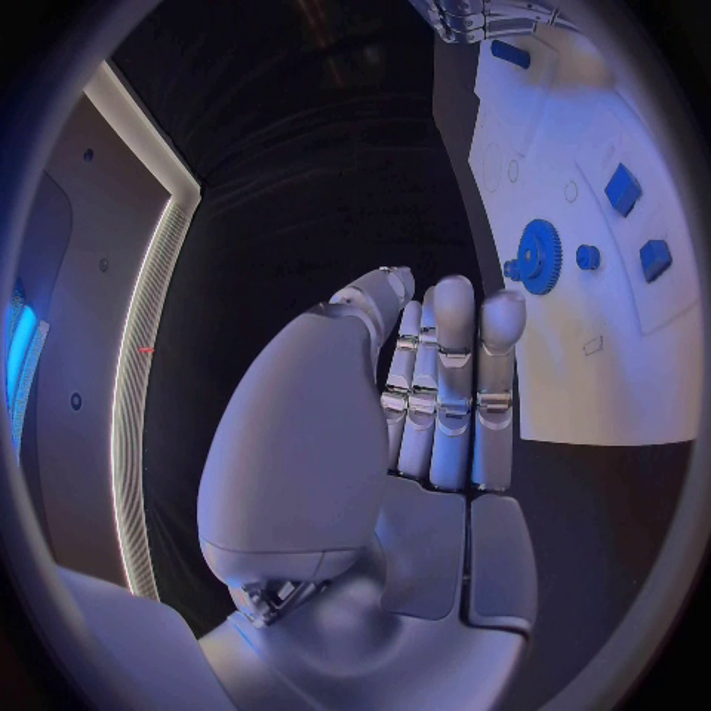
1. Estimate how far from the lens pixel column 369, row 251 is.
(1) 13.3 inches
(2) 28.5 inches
(2) 28.5 inches
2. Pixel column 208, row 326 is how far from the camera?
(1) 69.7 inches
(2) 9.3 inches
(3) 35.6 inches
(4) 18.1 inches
(3) 35.6 inches
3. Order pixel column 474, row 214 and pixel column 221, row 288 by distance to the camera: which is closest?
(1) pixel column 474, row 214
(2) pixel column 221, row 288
(1) pixel column 474, row 214
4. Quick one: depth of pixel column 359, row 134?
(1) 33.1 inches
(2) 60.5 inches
(1) 33.1 inches
